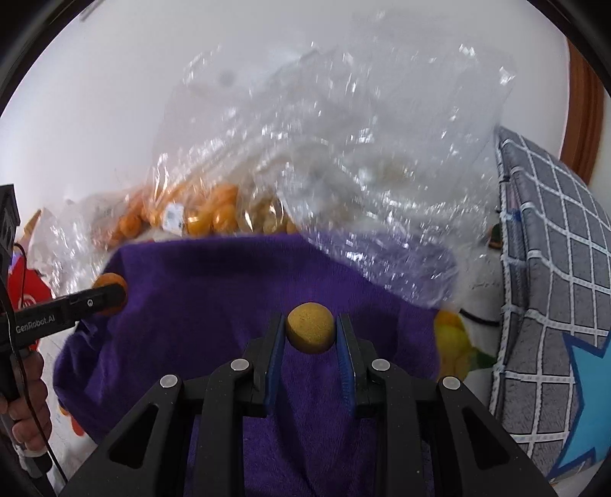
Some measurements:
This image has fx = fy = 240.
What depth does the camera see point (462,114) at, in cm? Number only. 9.4
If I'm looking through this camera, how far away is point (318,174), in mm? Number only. 191
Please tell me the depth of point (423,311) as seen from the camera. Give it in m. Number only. 0.125
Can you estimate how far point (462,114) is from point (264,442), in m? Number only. 0.230
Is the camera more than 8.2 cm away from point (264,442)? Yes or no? yes
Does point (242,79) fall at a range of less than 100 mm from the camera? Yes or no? no
